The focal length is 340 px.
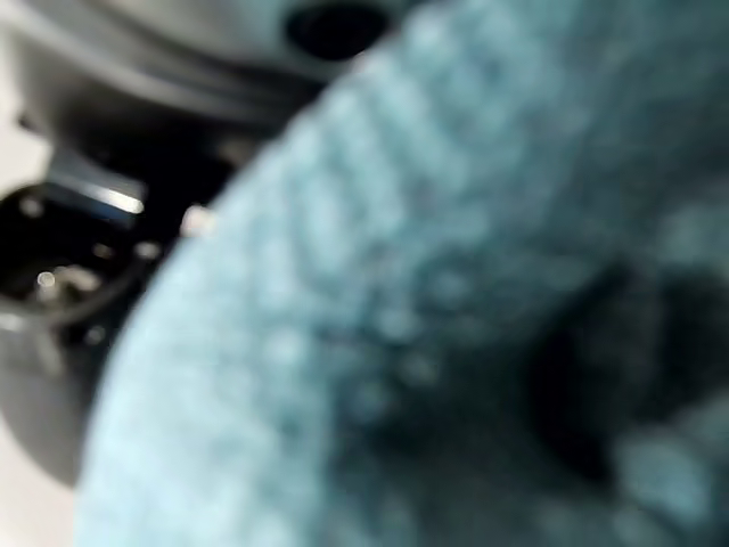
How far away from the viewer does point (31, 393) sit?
7.9 cm

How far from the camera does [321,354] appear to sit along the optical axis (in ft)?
0.13

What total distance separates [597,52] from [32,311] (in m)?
0.14

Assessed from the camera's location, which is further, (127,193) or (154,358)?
(127,193)

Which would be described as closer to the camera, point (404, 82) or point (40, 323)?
point (404, 82)

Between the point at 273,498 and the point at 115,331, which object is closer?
the point at 273,498

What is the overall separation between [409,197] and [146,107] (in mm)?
64

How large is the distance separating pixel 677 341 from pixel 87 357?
107mm

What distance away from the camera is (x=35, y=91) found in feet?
0.27

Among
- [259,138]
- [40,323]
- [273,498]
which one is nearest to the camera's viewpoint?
[273,498]

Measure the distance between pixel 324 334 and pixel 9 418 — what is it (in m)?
0.10

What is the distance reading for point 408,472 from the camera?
31mm

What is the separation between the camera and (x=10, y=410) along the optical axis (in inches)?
3.22

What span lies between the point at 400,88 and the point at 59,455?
0.346 feet

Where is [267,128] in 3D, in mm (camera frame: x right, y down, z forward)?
(-17, -28, 62)

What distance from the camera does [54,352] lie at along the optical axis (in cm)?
8.4

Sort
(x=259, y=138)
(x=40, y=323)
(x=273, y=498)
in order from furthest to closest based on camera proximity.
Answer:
(x=40, y=323)
(x=259, y=138)
(x=273, y=498)

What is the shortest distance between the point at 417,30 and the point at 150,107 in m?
0.06

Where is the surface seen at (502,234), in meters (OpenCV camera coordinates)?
(0.014, -0.005, 0.035)

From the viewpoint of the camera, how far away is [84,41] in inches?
2.72

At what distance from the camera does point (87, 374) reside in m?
0.08

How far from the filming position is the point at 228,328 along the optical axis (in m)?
0.05

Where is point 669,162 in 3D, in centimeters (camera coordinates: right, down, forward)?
(3.0, -1.2, 3.4)
